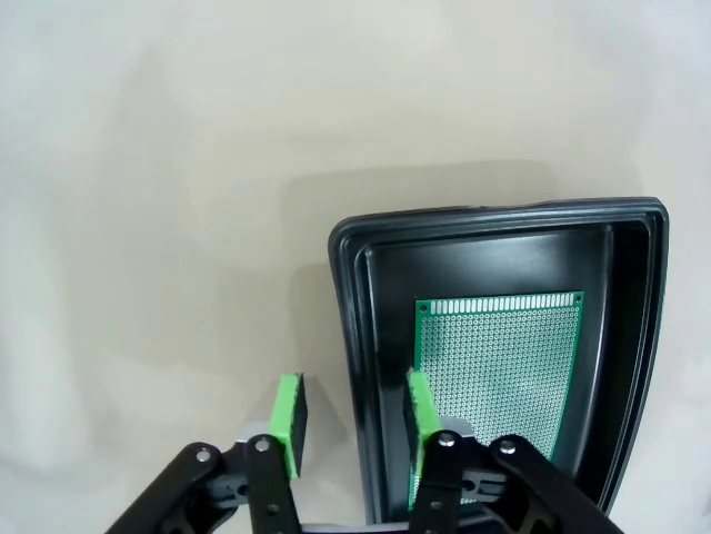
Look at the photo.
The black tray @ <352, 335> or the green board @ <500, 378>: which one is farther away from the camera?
The green board
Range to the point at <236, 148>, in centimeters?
14.4 cm
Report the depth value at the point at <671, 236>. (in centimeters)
16.1 cm
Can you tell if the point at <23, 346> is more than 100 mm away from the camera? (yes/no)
Yes
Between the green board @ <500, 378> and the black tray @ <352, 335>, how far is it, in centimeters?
8.5 cm
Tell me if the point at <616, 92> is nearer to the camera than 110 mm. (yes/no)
No
